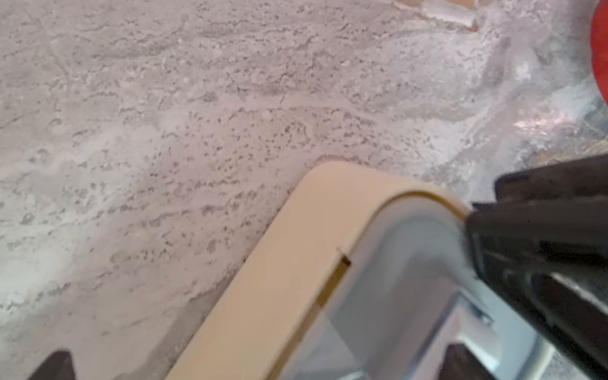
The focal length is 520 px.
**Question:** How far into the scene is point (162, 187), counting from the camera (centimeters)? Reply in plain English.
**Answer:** Relative to the camera, point (162, 187) sits at a depth of 16 centimeters.

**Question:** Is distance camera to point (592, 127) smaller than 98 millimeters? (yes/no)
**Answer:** No

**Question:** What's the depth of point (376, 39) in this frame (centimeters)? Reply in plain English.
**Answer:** Point (376, 39) has a depth from the camera of 17 centimeters.

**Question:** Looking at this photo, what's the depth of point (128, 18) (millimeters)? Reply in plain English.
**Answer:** The estimated depth of point (128, 18) from the camera is 150 millimeters.

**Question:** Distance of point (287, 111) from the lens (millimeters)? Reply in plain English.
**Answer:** The range from the camera to point (287, 111) is 167 millimeters.

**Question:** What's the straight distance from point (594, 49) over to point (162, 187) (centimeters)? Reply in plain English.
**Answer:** The straight-line distance between point (594, 49) and point (162, 187) is 15 centimeters.

